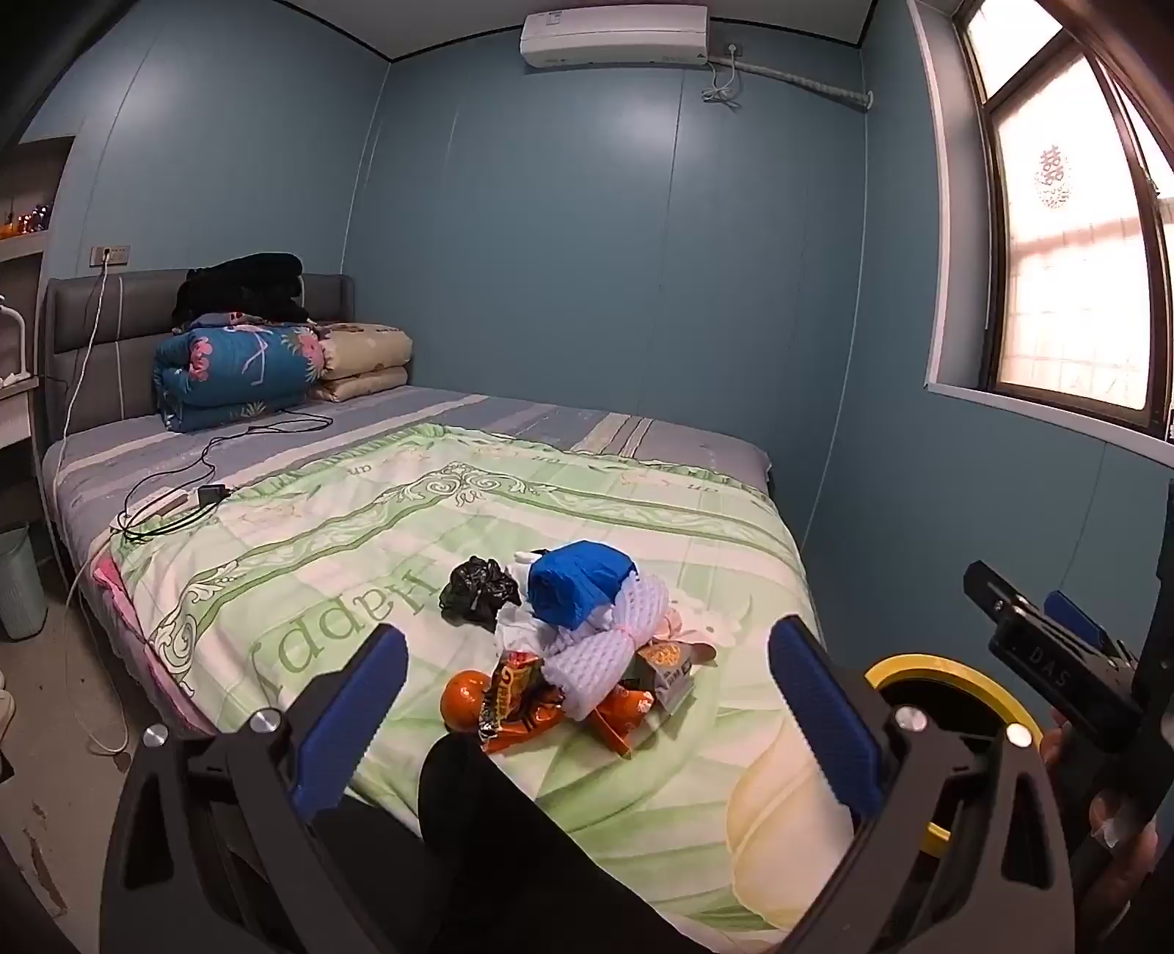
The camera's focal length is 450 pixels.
Give the pixel coordinates of a green bedspread. Not visible? Then just say skip.
<353, 580>
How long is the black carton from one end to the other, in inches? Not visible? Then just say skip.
skip
